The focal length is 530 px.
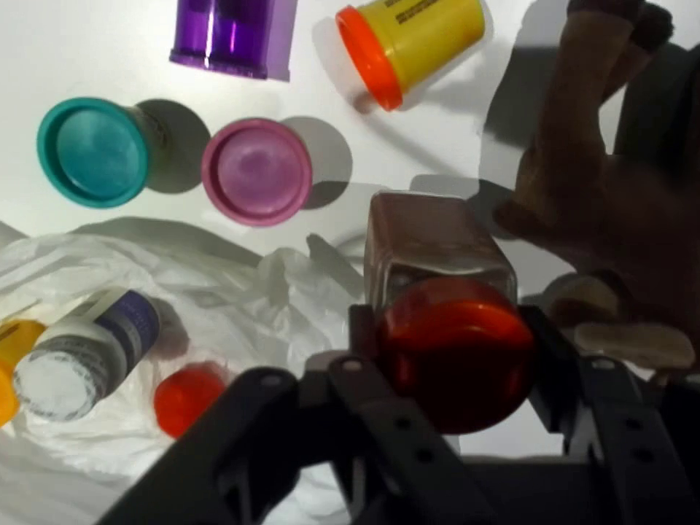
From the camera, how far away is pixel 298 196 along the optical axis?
249mm

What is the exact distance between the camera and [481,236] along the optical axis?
0.597 ft

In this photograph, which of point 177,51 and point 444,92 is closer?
point 177,51

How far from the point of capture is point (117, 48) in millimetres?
280

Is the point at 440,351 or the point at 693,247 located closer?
the point at 440,351

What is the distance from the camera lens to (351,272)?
1.050 ft

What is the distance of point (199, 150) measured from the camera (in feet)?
0.976

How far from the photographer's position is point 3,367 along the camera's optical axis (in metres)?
0.288

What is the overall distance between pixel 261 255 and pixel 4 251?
130mm

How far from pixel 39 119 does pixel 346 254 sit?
0.608 feet

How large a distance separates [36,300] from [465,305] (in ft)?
0.936

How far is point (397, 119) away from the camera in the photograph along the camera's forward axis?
0.947 ft

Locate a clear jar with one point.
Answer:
(434, 237)

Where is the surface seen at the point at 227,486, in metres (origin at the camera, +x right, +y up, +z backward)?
(-0.021, -0.038, -0.090)

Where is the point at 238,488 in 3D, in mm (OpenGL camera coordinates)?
(-20, -40, -94)

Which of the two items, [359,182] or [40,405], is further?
[359,182]

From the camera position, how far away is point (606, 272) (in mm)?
294

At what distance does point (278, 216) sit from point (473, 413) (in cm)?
14.2
